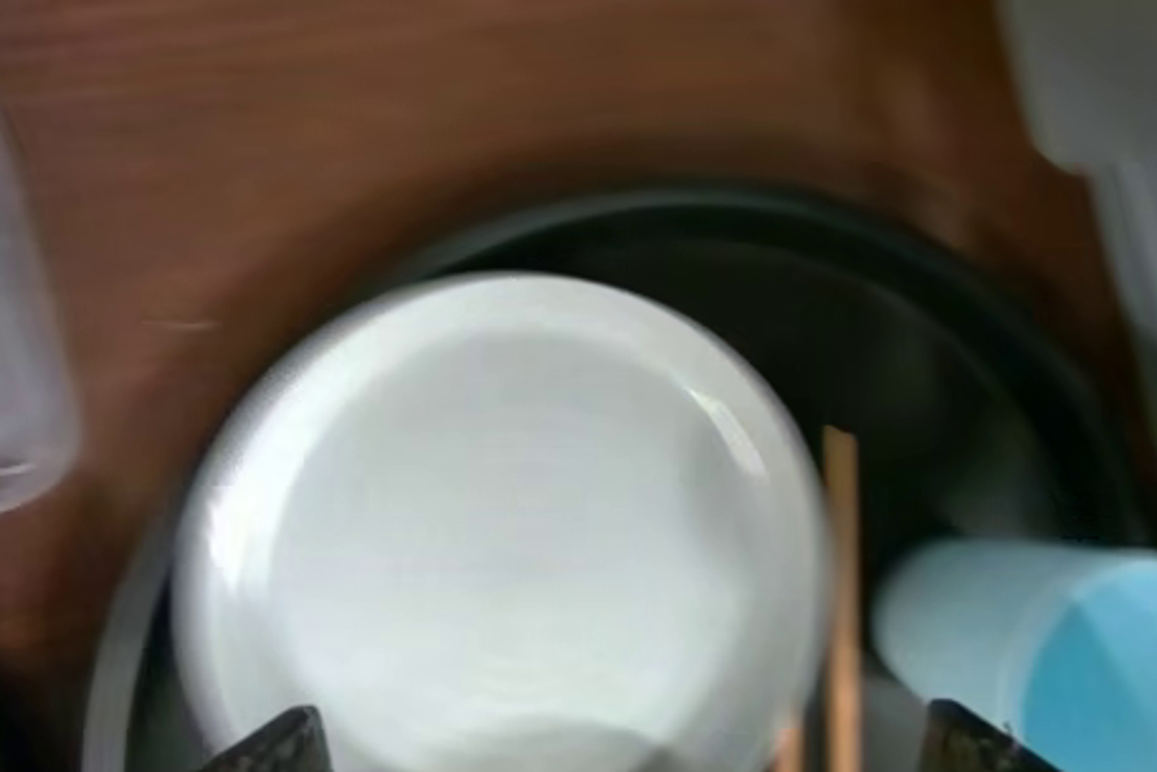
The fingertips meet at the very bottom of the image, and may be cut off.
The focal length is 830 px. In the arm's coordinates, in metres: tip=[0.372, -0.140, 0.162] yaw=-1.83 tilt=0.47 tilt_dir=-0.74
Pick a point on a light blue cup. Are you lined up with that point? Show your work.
Light blue cup: pixel (1079, 641)
Spot straight below the gripper: (505, 540)
Offset right in the picture ≈ 0.172 m
Offset up in the picture ≈ -0.029 m
Picture right, in the arm's axes = (cos(yaw), sin(yaw)) = (cos(-1.83), sin(-1.83)) = (-0.256, -0.967)
Picture up, in the arm's axes = (-sin(yaw), cos(yaw)) = (0.967, -0.256)
Move = offset right × picture right + offset up × picture up = 0.172 × (-0.256, -0.967) + (-0.029) × (0.967, -0.256) = (-0.072, -0.159) m
Target = tip + move = (0.372, -0.140) + (-0.072, -0.159) = (0.300, -0.299) m
Distance to move = √((-0.072)² + (-0.159)²) = 0.175 m
Lined up (within 0.02 m)? 0.175 ≥ 0.02, so no
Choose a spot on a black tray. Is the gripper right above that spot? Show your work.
Black tray: pixel (889, 342)
Spot straight below the gripper: (505, 540)
Offset right in the picture ≈ 0.134 m
Offset up in the picture ≈ 0.065 m
Picture right, in the arm's axes = (cos(yaw), sin(yaw)) = (cos(-1.83), sin(-1.83)) = (-0.256, -0.967)
Picture up, in the arm's axes = (-sin(yaw), cos(yaw)) = (0.967, -0.256)
Move = offset right × picture right + offset up × picture up = 0.134 × (-0.256, -0.967) + 0.065 × (0.967, -0.256) = (0.029, -0.146) m
Target = tip + move = (0.372, -0.140) + (0.029, -0.146) = (0.401, -0.286) m
Distance to move = √(0.029² + (-0.146)²) = 0.149 m
Lined up (within 0.02 m)? 0.149 ≥ 0.02, so no
